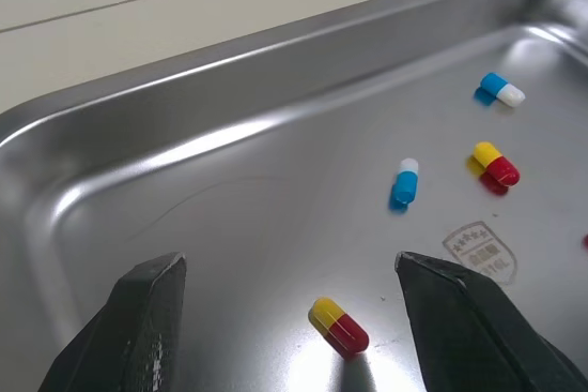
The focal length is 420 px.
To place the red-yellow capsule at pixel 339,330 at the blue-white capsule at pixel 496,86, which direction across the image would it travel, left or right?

right

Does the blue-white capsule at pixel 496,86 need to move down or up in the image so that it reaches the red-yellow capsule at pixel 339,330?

down

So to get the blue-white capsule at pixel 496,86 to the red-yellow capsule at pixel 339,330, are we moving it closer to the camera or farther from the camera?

closer

